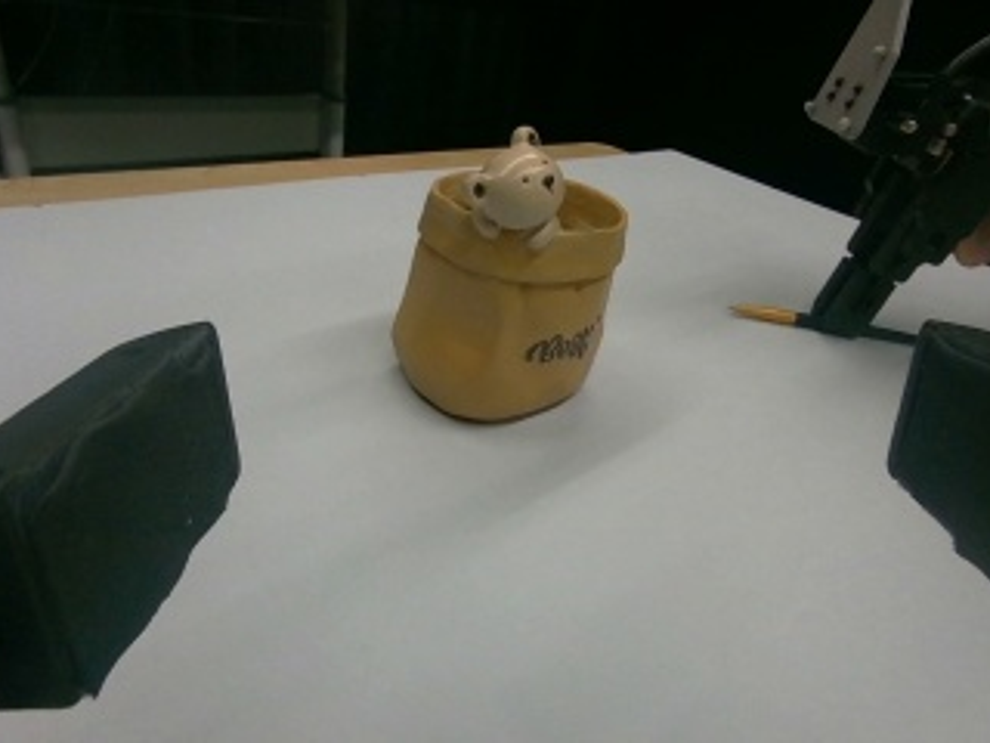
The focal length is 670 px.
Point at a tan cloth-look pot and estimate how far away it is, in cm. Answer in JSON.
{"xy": [508, 308], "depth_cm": 23.4}
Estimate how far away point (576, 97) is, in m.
1.487
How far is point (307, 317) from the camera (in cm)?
30.8
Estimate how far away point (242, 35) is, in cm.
187.7
